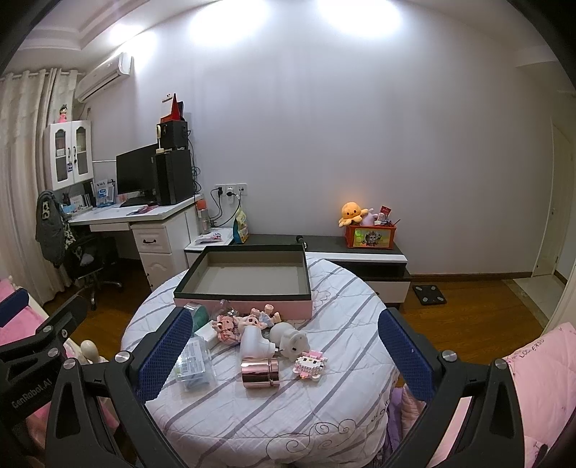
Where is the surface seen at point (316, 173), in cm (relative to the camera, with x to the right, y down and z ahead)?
(23.1, -51.2, 148.8)

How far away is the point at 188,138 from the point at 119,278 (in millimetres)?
1529

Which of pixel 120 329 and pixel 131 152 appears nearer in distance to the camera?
pixel 120 329

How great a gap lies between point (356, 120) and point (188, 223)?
137.8 cm

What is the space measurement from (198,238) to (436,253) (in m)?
1.931

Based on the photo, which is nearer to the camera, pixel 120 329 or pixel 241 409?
pixel 241 409

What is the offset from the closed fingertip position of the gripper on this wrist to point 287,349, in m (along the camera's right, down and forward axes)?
(0.004, 0.126, 0.195)

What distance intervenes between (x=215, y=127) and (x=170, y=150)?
391 millimetres

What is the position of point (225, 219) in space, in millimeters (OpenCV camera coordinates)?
(-459, -217, 1690)

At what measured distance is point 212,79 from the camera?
1.267m

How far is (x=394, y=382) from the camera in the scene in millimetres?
281

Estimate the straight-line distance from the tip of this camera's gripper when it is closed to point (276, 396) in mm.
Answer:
224

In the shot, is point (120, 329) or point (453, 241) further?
point (453, 241)

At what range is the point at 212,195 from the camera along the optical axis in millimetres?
1631

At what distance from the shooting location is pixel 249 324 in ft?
1.181

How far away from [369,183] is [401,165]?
0.290 meters

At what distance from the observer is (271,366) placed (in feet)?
0.916

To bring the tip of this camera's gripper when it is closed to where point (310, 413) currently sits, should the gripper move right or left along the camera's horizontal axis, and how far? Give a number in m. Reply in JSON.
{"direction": "right", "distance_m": 0.035}

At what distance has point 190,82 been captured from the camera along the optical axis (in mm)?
1280

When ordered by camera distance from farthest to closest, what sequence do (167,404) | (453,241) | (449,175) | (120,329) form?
1. (453,241)
2. (449,175)
3. (120,329)
4. (167,404)

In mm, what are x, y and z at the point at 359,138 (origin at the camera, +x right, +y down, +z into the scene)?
(521, -753, 1346)

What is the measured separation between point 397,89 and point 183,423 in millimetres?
1925

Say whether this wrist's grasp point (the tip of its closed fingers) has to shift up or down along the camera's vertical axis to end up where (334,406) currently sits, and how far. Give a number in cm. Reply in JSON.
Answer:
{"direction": "down", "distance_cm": 18.5}

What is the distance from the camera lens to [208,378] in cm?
28.0

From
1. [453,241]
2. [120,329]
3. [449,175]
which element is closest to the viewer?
[120,329]

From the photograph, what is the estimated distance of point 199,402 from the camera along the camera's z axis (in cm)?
24.6

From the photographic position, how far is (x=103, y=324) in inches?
47.40
